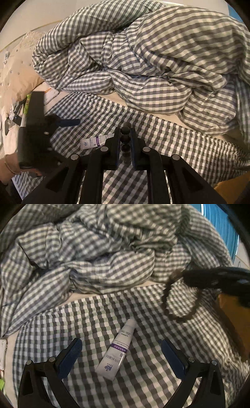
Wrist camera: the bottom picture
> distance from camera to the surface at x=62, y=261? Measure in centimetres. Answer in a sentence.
The distance from the camera to the surface at x=62, y=261 is 19.0 centimetres.
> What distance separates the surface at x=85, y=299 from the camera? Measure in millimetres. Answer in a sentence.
Along the camera's viewing axis, the surface at x=85, y=299 is 218 millimetres out.
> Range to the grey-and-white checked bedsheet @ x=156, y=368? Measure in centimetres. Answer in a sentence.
Looking through the camera, the grey-and-white checked bedsheet @ x=156, y=368 is about 12.9 centimetres away.
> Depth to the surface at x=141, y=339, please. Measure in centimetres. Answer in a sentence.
The surface at x=141, y=339 appears at a camera distance of 17.0 centimetres.
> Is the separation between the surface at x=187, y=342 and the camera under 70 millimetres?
Nope
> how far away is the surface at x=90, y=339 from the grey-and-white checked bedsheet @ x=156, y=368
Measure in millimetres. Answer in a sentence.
A straight line from the grey-and-white checked bedsheet @ x=156, y=368 to the surface at x=90, y=339 would be 129 millimetres long.
